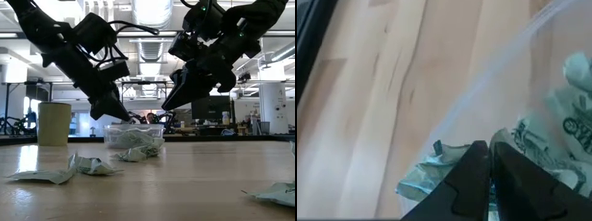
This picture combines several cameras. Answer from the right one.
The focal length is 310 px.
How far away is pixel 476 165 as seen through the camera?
0.085 m

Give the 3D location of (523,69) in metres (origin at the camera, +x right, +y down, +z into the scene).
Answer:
(0.048, -0.025, 0.188)

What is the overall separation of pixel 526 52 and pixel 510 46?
0.012m

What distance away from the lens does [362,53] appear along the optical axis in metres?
0.280

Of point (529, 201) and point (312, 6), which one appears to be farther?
point (312, 6)

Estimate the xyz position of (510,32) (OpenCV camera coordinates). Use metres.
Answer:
(0.044, -0.052, 0.202)

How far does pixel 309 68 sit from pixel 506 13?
0.207m

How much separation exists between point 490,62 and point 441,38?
51 millimetres

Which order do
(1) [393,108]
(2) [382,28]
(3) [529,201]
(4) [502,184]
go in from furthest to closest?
(2) [382,28], (1) [393,108], (4) [502,184], (3) [529,201]

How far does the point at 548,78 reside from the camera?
0.580ft

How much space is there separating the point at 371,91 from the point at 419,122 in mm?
62

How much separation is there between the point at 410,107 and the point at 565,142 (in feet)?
0.382

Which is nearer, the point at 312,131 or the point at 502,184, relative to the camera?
the point at 502,184

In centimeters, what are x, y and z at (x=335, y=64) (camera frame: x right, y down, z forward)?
(-10.2, -4.3, 29.7)

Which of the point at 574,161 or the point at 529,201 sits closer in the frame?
the point at 529,201

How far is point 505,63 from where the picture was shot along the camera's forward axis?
0.196 metres

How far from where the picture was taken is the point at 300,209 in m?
0.253

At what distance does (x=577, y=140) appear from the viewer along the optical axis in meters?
0.144

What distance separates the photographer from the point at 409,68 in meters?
0.242

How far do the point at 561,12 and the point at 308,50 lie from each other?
246 mm

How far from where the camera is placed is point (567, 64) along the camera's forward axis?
5.41 inches

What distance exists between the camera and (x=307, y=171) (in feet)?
0.870

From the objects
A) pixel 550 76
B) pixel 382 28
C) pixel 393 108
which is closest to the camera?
pixel 550 76
